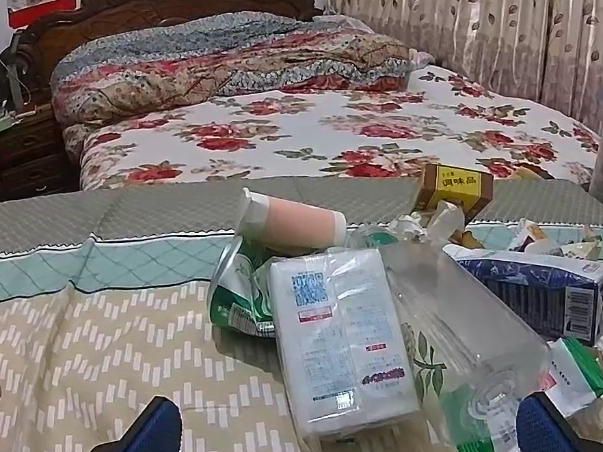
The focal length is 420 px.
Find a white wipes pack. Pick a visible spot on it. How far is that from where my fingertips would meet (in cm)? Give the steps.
Where the fingertips would meet: pixel (351, 396), depth: about 13.1 cm
White wipes pack: pixel (340, 341), depth: about 20.7 cm
Ahead = object depth - fingertip depth = 20.7 - 13.1 = 7.6 cm
Right of the fingertips: about -0.6 cm
Down from the fingertips: about -0.8 cm
Straight-line distance = sqrt(ahead^2 + right^2 + down^2) = sqrt(7.6^2 + (-0.6)^2 + (-0.8)^2) = 7.7 cm
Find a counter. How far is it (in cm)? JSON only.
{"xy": [22, 348], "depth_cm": 23.2}
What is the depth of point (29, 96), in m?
1.409
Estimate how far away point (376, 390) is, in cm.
19.9
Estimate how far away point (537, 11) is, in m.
1.198
